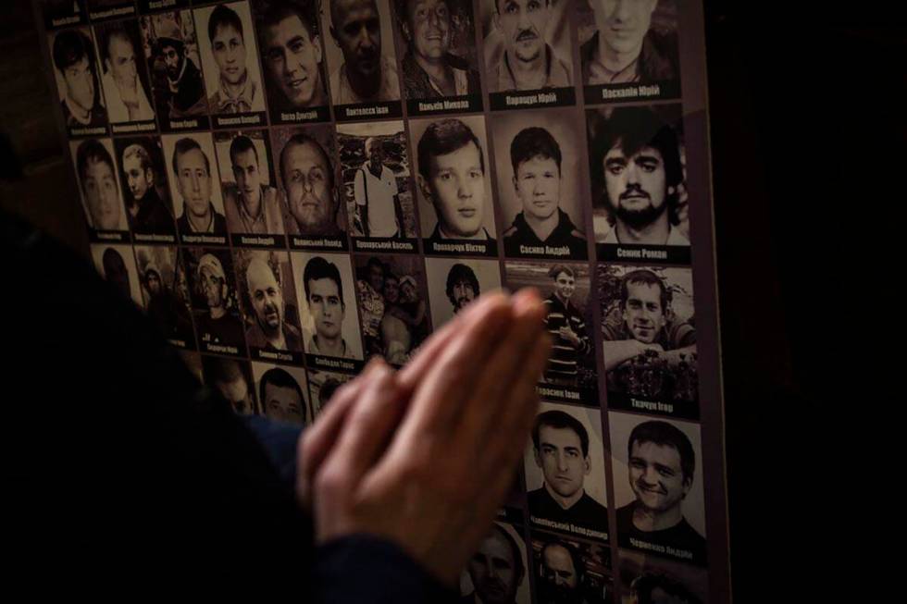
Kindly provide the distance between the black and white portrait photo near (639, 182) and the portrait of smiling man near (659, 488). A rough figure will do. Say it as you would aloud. twenty-eight centimetres
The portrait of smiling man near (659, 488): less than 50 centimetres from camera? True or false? false
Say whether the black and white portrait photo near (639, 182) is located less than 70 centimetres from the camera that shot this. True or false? false
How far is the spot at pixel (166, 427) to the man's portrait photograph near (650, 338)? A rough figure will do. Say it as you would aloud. fifty-six centimetres
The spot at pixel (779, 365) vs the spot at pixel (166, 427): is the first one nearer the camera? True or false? false
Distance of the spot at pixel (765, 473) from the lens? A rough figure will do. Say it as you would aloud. one hundred twenty-six centimetres
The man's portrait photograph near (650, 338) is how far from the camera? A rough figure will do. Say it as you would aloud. one hundred fifteen centimetres
